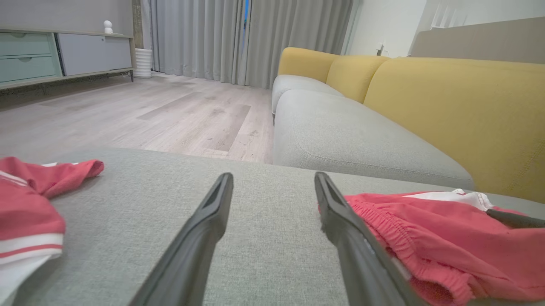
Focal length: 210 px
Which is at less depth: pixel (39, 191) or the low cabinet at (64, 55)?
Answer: Pixel (39, 191)
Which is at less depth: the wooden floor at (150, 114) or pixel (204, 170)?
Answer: Pixel (204, 170)
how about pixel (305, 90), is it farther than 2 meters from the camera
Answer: No
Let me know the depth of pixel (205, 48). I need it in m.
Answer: ~3.174 meters
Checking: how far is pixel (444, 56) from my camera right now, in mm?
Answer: ~1217 millimeters
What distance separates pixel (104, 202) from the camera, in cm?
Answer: ~22.6 centimeters
